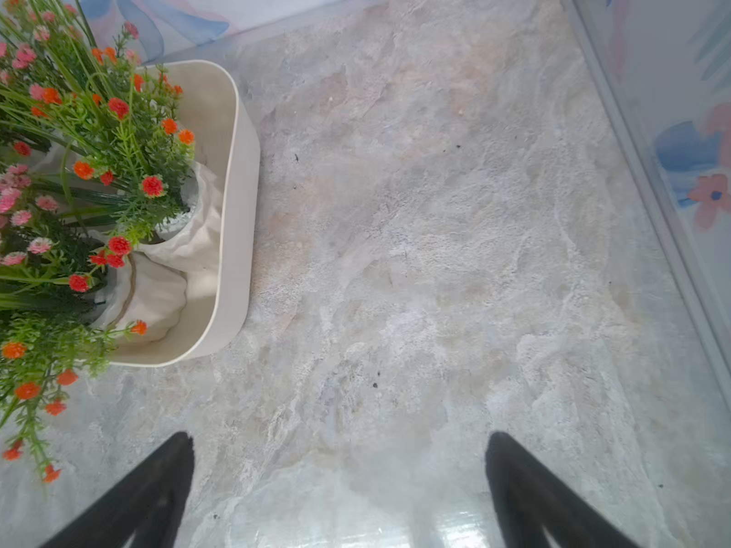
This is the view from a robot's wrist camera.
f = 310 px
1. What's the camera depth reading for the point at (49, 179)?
20.1 cm.
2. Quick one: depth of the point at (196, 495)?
28.1 cm.
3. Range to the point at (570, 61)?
35.3 cm.
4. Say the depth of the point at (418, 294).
31.0 cm.
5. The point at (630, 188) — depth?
32.0 cm.
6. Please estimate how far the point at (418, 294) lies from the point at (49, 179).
30.5 cm.
